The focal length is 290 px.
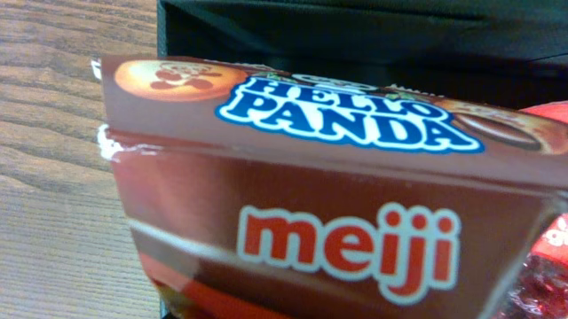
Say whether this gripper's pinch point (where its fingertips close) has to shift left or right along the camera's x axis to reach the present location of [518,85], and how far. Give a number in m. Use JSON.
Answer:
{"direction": "right", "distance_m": 0.115}

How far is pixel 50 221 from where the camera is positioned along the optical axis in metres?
0.171

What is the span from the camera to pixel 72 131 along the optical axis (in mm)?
158

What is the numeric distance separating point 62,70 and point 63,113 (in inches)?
0.91

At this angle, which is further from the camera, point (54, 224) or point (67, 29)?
point (54, 224)

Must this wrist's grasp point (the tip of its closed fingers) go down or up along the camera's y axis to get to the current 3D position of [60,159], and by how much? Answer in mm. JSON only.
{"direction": "up", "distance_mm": 34}

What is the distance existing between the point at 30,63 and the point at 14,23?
20 millimetres

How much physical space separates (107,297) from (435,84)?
0.751 feet

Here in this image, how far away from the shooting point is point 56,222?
171mm

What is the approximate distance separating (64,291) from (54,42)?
5.94 inches

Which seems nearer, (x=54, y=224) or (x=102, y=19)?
(x=102, y=19)

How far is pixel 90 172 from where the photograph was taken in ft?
0.534

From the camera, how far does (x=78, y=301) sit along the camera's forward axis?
183 millimetres

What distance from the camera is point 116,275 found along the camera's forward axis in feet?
0.581

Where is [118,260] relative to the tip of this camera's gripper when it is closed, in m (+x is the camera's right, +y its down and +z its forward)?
(-0.102, 0.028, 0.079)

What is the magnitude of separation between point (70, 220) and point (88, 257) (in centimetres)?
2.6

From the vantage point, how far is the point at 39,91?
0.154 metres

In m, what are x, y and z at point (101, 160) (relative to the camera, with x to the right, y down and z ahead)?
(-0.104, 0.000, 0.161)

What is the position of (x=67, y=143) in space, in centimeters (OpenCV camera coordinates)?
(-12.3, -1.0, 16.0)

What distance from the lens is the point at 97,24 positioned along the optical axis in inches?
5.70

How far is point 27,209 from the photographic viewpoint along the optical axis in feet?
0.558

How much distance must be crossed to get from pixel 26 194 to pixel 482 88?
25.9 centimetres

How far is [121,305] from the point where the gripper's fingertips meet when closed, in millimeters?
148

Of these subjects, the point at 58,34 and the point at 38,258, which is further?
the point at 38,258

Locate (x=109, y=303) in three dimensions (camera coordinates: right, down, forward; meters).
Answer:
(-0.113, 0.092, 0.182)
